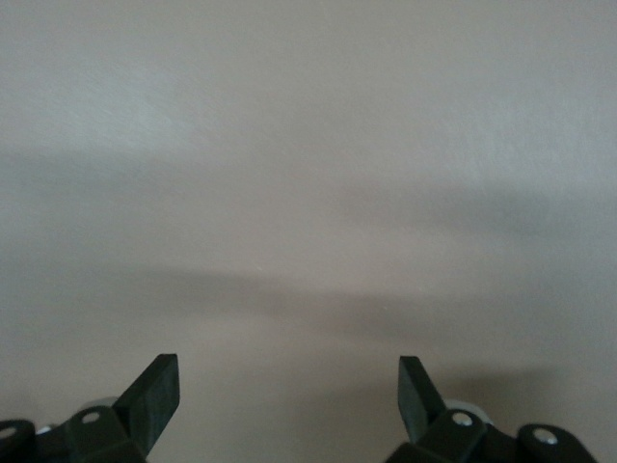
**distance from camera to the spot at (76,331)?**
27.9 centimeters

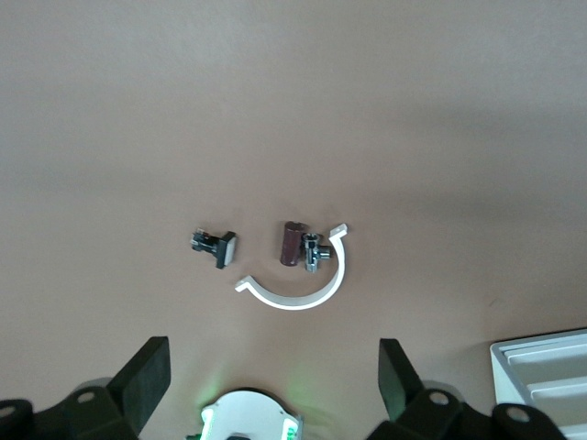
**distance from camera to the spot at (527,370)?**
53.8 centimeters

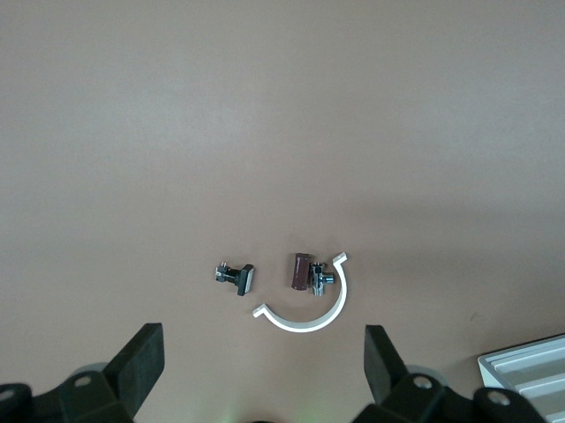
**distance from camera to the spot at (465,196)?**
58.9 centimeters

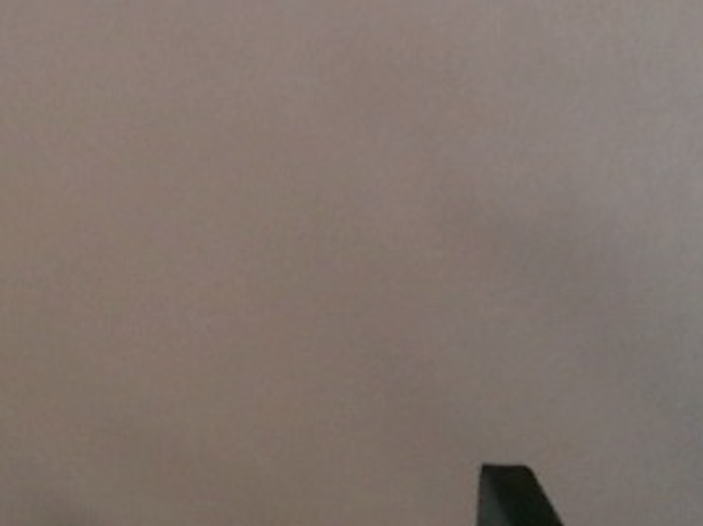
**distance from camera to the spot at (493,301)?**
42.3 centimeters

